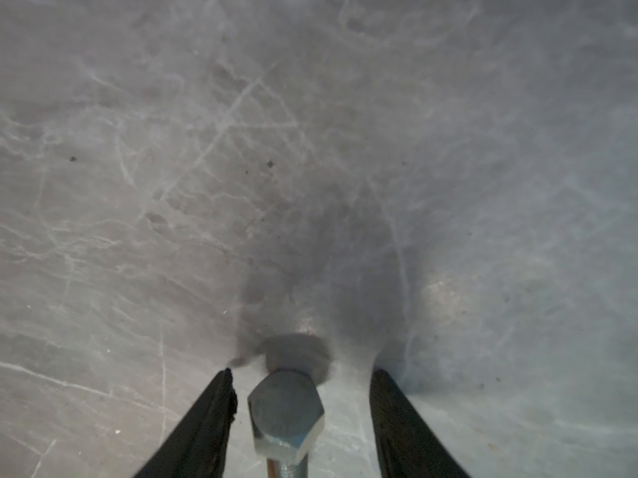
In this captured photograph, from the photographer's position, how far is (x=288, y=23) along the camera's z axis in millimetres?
69

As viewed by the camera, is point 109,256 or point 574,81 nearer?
point 574,81

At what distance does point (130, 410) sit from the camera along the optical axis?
0.123 metres

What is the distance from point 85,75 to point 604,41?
13.9 centimetres

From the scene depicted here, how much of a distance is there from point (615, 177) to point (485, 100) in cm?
3.7

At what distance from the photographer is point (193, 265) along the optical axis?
3.73 inches

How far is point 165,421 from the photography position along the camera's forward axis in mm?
122

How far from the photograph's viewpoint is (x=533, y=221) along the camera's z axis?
7.7 cm

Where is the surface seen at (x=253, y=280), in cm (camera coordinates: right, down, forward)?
(-2.3, 1.4, 9.3)

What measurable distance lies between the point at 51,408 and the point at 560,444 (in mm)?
222

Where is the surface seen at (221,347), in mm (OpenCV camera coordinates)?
(-39, 40, 104)

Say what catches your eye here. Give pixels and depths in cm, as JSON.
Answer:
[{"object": "long silver hex-head bolt", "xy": [285, 417], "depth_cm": 8.6}]

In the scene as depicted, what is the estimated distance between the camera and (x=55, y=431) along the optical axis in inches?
5.41

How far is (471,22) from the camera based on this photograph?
0.065 m

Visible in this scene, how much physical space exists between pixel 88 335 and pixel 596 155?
185 millimetres

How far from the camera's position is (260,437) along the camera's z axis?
3.25 inches
